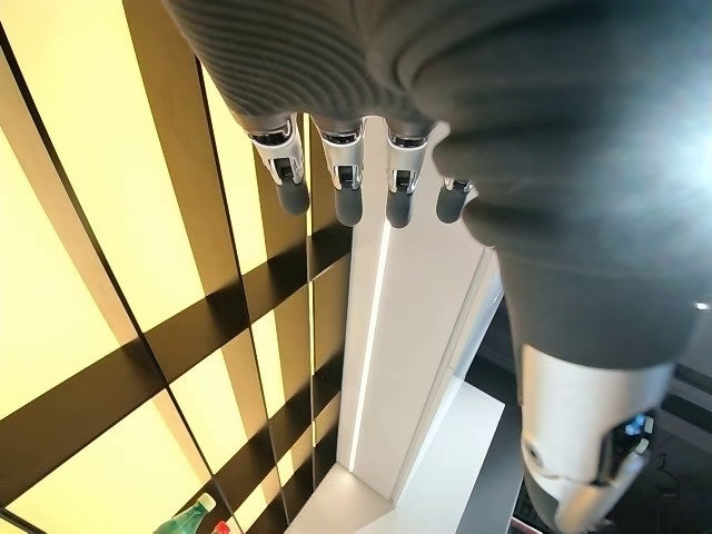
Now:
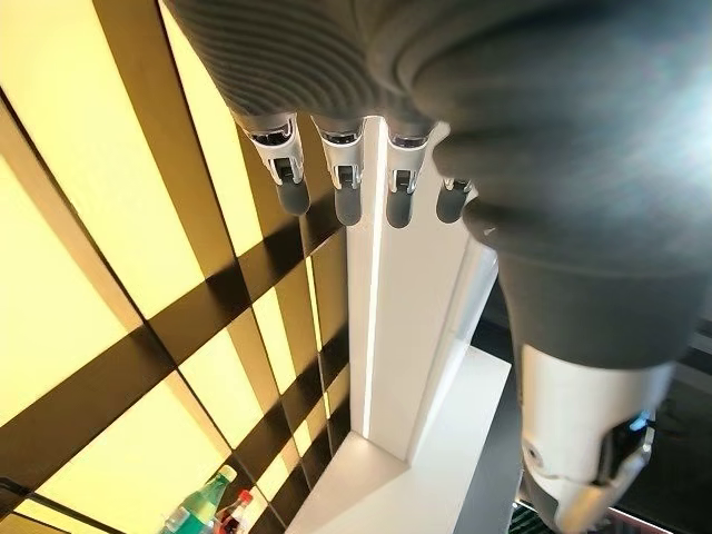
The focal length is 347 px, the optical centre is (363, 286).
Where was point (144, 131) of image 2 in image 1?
[163, 147]
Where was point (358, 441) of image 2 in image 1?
[343, 474]
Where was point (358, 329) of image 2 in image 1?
[353, 358]
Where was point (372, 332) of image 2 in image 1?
[367, 361]
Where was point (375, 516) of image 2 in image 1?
out of view
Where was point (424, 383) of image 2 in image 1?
[417, 418]
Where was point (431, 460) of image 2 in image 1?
[417, 500]
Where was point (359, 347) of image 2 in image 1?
[353, 376]
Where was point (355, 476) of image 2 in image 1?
[337, 513]
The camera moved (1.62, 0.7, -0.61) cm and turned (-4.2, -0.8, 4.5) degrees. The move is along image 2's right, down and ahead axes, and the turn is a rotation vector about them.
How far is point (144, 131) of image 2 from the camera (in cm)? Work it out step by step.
Same point in image 1: (163, 147)
Lens distortion: small
Without the rotation = (163, 147) rotated by (4.2, 0.8, -4.5) degrees = (152, 134)
Disparity in x = 152 - 144 = 8 px, too small to triangulate
Depth ≈ 56.0 cm
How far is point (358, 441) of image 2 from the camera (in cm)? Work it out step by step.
Same point in image 1: (343, 474)
Lens distortion: small
Without the rotation = (343, 474) rotated by (4.2, 0.8, -4.5) degrees = (362, 443)
Disparity in x = 362 - 358 = 4 px, too small to triangulate
Depth ≈ 168.3 cm
